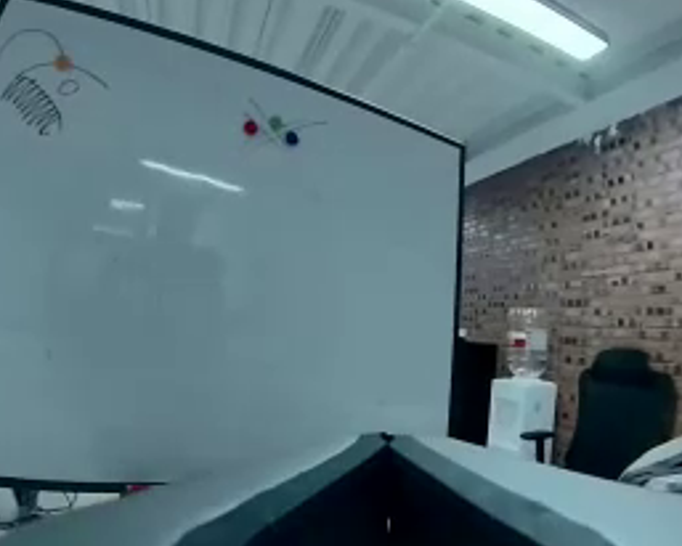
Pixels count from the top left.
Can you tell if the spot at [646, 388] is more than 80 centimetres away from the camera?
yes
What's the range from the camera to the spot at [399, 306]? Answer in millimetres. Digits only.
985
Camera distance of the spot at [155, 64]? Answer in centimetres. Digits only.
72.0
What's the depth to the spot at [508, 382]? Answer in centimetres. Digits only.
230.4
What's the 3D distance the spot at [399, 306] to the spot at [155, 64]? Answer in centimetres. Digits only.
76.8
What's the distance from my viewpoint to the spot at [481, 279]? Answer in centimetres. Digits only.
322.0
